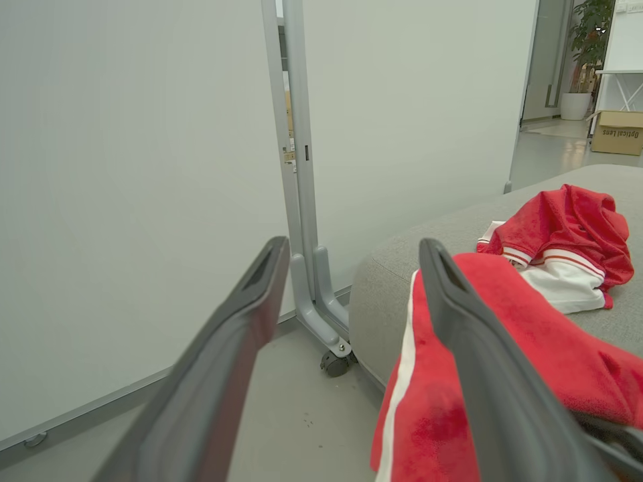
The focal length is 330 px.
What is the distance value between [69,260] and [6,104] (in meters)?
0.249

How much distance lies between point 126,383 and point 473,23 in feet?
4.196

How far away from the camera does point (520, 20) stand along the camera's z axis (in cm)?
102.3

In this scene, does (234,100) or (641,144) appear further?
(641,144)

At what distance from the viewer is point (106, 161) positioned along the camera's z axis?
551 mm

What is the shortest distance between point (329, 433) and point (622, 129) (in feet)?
11.836

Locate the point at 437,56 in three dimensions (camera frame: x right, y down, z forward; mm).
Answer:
(322, -515, 870)

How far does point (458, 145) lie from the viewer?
104.0 centimetres

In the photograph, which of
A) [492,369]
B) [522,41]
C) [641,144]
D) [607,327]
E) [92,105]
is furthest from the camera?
[641,144]

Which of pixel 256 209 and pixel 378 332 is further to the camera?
pixel 256 209

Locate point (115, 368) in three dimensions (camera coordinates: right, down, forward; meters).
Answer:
(-0.405, 0.251, 0.670)

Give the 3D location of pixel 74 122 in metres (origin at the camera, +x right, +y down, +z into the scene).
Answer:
(-0.379, -0.182, 0.510)

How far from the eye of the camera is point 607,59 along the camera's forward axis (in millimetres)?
2958

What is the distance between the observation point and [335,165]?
0.802 m

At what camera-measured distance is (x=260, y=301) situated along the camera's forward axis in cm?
8.1

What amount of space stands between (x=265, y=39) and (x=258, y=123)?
0.159 m

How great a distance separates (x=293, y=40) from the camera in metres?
0.653

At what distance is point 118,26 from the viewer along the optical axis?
0.499m

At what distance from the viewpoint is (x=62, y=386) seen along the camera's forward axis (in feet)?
2.051

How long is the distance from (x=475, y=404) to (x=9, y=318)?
0.725m

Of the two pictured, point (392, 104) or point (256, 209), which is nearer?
point (256, 209)

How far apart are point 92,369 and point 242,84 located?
617 mm

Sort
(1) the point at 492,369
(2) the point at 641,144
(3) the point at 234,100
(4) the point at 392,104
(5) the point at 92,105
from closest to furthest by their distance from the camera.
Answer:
(1) the point at 492,369
(5) the point at 92,105
(3) the point at 234,100
(4) the point at 392,104
(2) the point at 641,144
